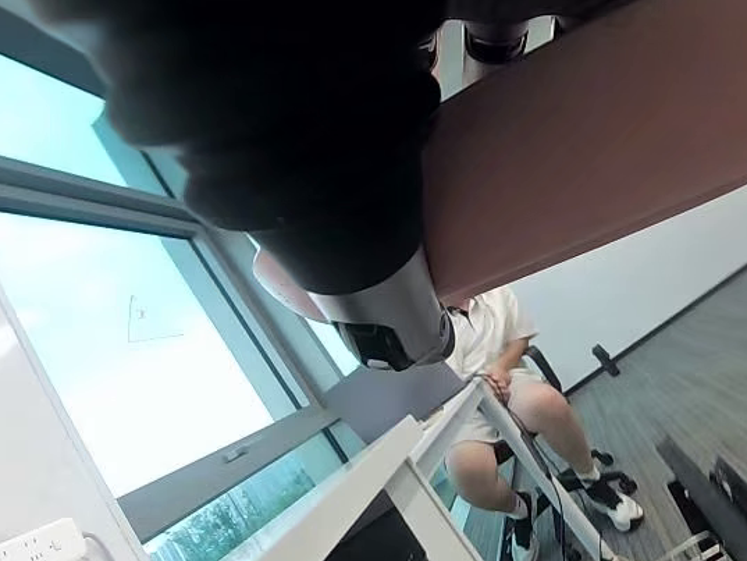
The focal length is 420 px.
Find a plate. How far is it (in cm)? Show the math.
Location: (651, 121)
Endpoints: (614, 14), (697, 205)
Size in pixels = √((697 − 614)² + (205 − 14)²) = 208 px
Physical size ≈ 4.3 cm
Depth = focal length × physical size / size in pixels = 420 × 4.3 / 208 = 8.7 cm
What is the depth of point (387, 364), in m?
0.11
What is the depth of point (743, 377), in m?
1.59
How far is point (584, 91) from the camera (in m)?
0.08
